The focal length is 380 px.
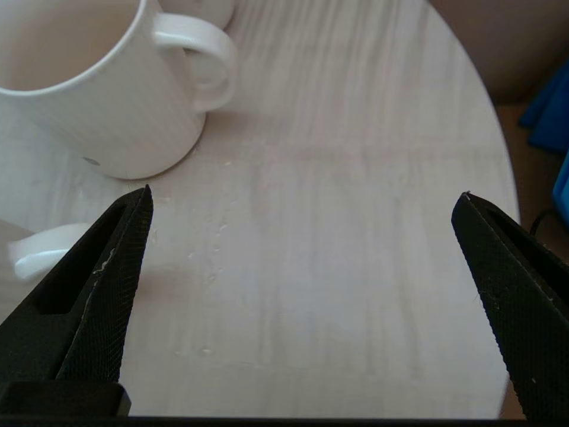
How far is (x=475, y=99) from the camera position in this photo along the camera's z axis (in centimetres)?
23.8

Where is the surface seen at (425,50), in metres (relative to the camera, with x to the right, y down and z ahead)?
(0.094, -0.108, 0.254)

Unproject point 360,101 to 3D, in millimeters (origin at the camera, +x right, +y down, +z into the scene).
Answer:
(49, -72, 248)

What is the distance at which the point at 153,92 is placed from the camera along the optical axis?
0.196 m

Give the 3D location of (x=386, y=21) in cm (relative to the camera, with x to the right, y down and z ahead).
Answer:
(7.1, -13.4, 26.5)

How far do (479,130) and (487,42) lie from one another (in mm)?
360

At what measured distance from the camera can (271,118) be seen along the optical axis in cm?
25.2

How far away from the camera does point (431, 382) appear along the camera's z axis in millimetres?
188

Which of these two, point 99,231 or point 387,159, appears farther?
point 387,159

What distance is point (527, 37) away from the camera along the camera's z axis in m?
0.490

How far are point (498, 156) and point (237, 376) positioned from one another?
0.194 m

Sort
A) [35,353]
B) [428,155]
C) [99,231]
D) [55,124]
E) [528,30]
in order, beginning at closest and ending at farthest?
[35,353]
[99,231]
[55,124]
[428,155]
[528,30]

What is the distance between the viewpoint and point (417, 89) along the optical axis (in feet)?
0.803

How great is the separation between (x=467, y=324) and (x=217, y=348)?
0.132 m

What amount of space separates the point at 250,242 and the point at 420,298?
99 millimetres

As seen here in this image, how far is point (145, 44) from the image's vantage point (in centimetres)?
18.1

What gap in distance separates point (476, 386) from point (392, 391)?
0.040m

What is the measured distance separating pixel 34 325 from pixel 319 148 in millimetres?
195

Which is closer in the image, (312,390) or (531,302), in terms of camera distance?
(531,302)

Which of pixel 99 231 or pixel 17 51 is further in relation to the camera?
pixel 17 51

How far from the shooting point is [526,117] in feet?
1.711

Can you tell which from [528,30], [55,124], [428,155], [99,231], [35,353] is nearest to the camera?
[35,353]

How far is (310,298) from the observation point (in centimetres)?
21.1
